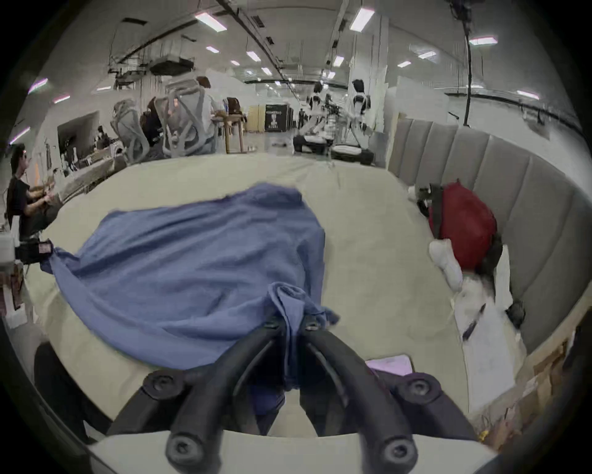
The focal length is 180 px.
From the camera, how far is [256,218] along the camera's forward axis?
0.373 metres

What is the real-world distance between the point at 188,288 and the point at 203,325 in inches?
3.23

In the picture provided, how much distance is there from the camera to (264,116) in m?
5.633

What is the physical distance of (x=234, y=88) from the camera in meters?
4.976

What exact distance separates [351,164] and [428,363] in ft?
3.166

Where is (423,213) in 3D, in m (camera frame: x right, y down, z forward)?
(0.430, -0.081, 0.490)

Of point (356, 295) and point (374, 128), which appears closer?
point (356, 295)

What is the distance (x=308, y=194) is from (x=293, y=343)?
0.464 metres

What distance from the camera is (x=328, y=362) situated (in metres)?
0.061

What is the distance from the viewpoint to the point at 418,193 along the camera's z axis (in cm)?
52.8

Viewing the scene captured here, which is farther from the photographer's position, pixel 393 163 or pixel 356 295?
pixel 393 163

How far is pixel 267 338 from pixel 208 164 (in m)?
0.904

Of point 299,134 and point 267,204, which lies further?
point 299,134

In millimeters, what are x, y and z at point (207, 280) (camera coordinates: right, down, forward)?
(-132, 64, 235)

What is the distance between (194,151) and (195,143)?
73 millimetres

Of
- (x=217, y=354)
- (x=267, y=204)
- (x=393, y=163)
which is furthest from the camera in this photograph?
(x=393, y=163)

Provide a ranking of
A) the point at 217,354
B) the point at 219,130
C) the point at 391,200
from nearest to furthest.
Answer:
the point at 217,354 → the point at 391,200 → the point at 219,130

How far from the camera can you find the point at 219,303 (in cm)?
21.5

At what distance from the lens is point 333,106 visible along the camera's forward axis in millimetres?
2150

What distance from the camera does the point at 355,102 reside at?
205.3cm

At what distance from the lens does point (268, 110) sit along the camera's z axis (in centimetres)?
550.3

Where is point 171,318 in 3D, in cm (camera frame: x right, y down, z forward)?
(-16.7, 10.9, 18.2)

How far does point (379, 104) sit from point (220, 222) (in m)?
3.737
